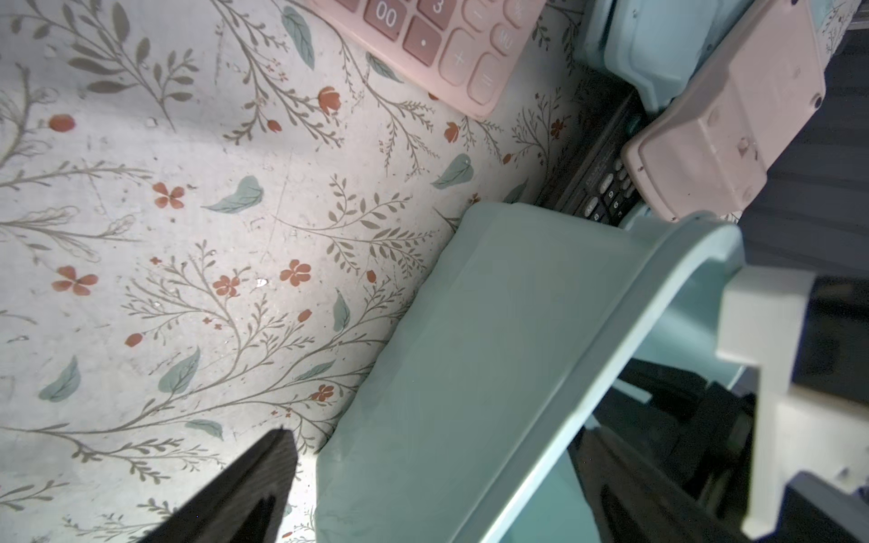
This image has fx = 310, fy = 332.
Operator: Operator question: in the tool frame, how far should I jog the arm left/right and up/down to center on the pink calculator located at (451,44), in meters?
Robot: right: 0.009, up: 0.115
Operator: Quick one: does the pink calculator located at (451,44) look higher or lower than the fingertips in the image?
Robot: higher
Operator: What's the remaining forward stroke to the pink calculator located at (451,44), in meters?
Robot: 0.131
